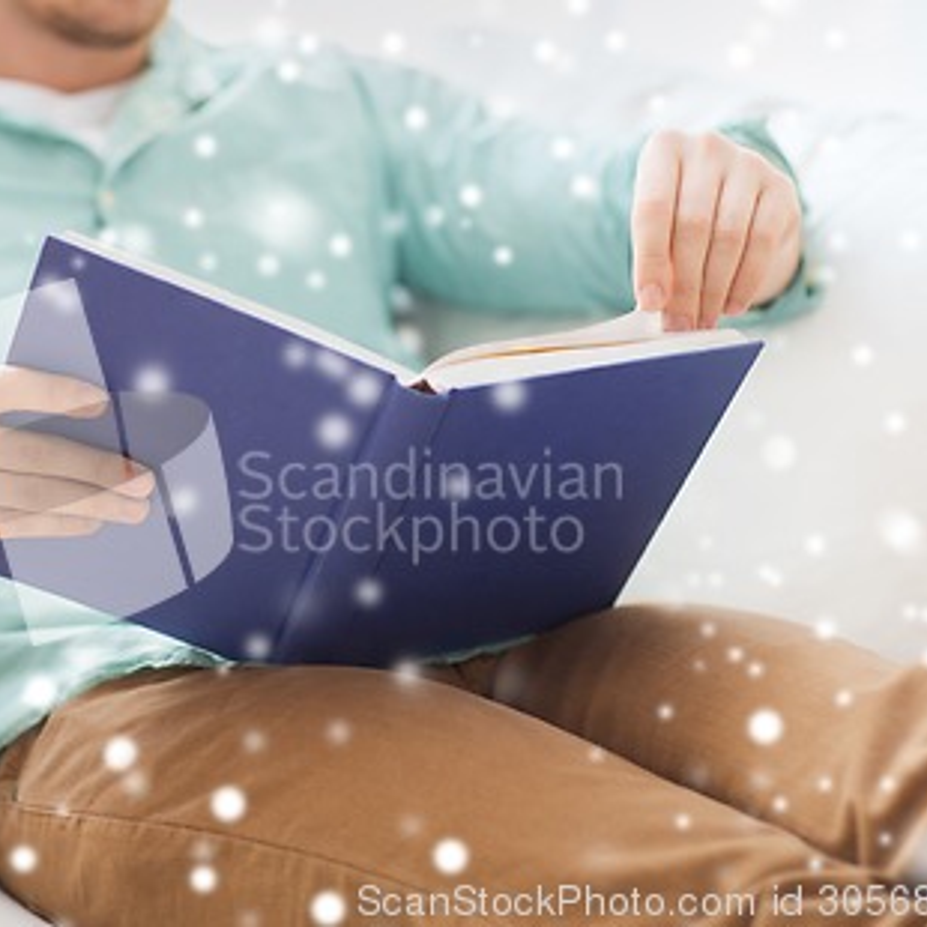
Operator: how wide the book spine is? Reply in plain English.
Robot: The width across the book spine works out to 0.1 feet.
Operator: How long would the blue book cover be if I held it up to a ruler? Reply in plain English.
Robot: The span of the blue book cover along its longest direction is 1.0 feet.
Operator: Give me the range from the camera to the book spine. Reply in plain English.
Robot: In this image, the depth of the book spine is roughly 4.4 feet.
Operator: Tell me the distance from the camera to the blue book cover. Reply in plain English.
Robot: From the viewpoint of this photo, the blue book cover is 4.3 feet away.
